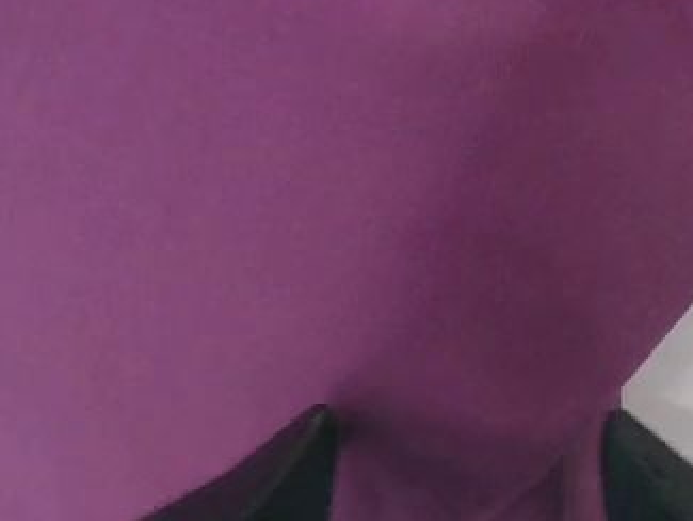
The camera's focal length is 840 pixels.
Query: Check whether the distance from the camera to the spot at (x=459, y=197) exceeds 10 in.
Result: no
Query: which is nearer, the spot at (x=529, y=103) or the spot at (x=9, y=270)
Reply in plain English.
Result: Out of the spot at (x=529, y=103) and the spot at (x=9, y=270), closest to the camera is the spot at (x=529, y=103).
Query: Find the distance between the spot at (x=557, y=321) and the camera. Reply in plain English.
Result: The depth of the spot at (x=557, y=321) is 5.7 in.
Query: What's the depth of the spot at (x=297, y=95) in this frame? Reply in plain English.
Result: From the viewpoint of this photo, the spot at (x=297, y=95) is 6.2 in away.
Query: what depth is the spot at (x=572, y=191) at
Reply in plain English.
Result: Looking through the camera, the spot at (x=572, y=191) is about 5.5 in away.
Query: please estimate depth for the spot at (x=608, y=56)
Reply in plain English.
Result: The depth of the spot at (x=608, y=56) is 5.2 in.
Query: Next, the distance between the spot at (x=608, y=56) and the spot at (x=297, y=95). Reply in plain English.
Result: The actual distance between the spot at (x=608, y=56) and the spot at (x=297, y=95) is close to 2.2 in.
